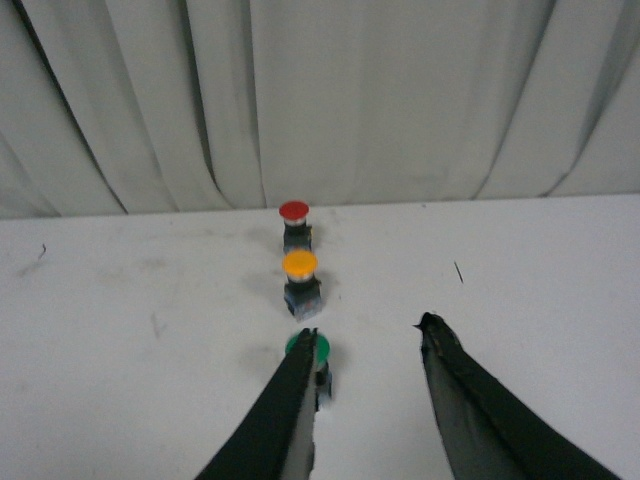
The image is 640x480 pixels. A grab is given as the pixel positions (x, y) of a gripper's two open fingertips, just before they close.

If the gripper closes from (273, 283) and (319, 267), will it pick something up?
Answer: Yes

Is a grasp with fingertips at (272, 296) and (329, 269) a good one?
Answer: Yes

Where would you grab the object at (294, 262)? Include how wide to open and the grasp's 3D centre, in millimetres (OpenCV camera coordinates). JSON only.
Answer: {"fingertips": [[276, 284], [327, 279]], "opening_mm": 57, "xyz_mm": [-21, 41, 441]}

